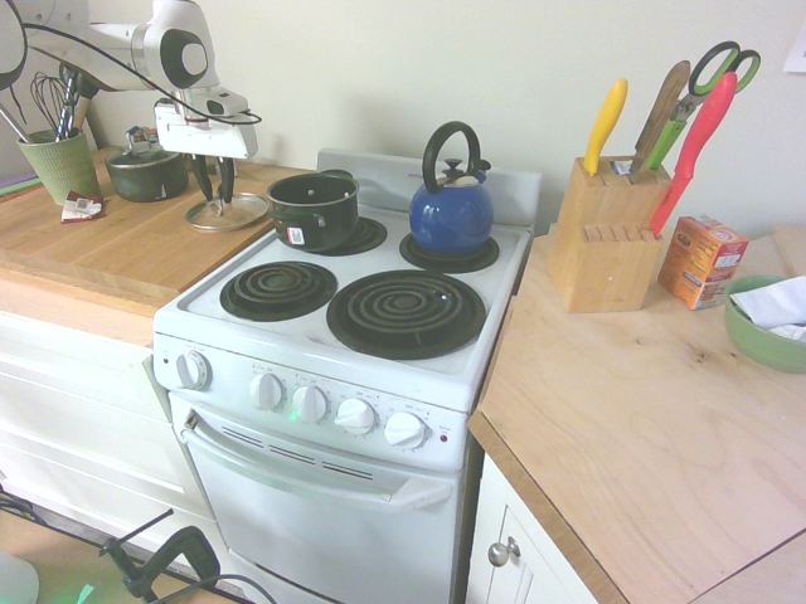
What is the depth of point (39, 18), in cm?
51.1
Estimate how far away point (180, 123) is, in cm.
90.3
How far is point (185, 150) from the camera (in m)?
0.93
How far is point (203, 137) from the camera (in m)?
0.90
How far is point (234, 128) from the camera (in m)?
0.86
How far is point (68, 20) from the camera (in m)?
0.54
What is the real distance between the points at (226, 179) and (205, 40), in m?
0.24
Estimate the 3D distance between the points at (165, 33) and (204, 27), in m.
0.11
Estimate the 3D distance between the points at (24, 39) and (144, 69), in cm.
33.0
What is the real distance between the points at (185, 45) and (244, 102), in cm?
14.5
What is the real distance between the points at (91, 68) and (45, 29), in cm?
23.4
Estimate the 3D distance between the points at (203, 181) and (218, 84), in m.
0.19
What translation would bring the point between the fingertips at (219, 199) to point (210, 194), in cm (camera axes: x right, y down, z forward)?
-1.9, -1.1, 0.2
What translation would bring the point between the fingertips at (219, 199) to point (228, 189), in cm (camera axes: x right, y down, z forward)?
2.8, -1.4, -2.9
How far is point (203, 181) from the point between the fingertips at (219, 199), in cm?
4.5
